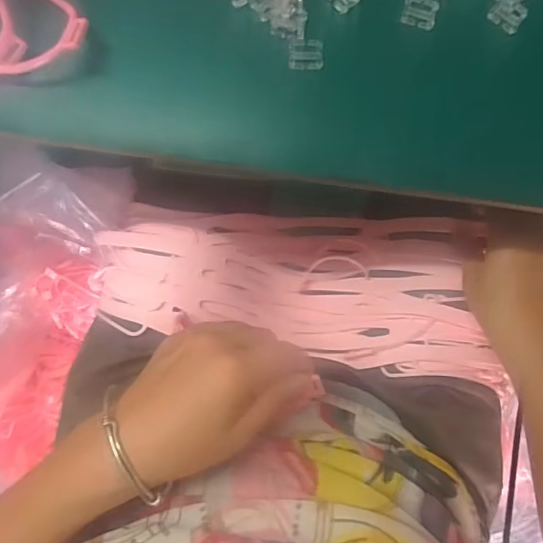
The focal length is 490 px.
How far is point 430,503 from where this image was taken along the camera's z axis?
1.056 ft

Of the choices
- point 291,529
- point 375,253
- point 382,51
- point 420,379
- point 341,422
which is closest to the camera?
point 291,529

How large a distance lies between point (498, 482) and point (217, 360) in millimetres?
297

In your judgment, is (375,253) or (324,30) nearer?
(324,30)

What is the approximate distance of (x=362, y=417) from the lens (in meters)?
0.366

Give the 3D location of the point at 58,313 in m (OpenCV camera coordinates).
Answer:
(-0.328, 0.065, 0.767)

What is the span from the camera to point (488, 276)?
369 mm

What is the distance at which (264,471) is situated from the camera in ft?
1.004

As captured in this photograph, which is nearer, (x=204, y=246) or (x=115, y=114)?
(x=115, y=114)

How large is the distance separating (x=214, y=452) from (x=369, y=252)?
0.259 meters

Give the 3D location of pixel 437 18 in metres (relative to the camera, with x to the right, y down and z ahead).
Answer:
(0.098, -0.149, 0.286)

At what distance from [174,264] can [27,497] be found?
7.80 inches

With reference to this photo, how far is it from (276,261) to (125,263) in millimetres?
139

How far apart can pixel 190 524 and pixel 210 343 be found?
96mm

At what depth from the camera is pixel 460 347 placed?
1.359ft

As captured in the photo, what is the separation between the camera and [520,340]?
0.350m

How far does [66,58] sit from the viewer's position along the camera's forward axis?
11.49 inches

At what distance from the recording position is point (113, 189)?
671 millimetres

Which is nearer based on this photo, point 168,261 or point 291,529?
point 291,529

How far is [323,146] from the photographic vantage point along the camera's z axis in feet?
1.014

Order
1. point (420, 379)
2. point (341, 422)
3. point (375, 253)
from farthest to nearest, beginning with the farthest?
point (375, 253), point (420, 379), point (341, 422)

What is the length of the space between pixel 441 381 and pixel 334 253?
0.488ft

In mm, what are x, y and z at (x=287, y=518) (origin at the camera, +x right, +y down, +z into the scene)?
(9, 136, 268)
